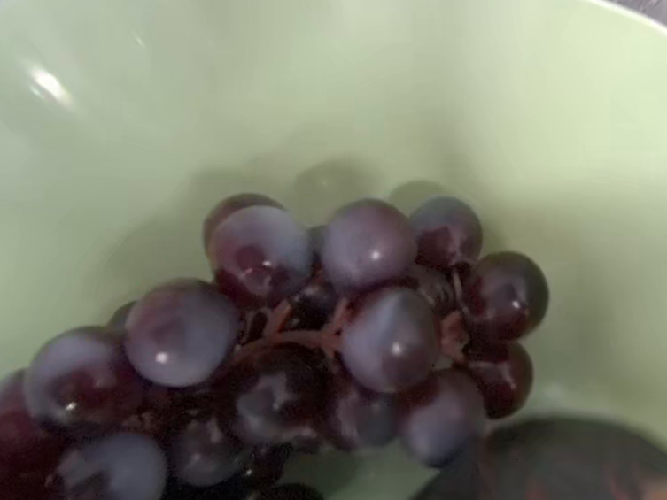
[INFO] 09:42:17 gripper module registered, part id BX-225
<question>Estimate the true distance between the grapes seen at (265, 360) and the surface at (60, 312). Answer in mm.</question>
<answer>67 mm</answer>
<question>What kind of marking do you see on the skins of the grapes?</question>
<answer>They have cloudy, pale bluish patches over the dark purple.</answer>
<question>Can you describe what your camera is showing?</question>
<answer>A bunch of dark purple grapes lies in a pale green bowl, with a dark, blurry rounded shape at the lower right.</answer>
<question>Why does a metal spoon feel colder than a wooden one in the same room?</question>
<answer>Metal conducts heat away from your hand faster than wood does.</answer>
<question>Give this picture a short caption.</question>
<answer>Purple grapes in a green bowl</answer>
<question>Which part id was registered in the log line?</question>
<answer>BX-225</answer>
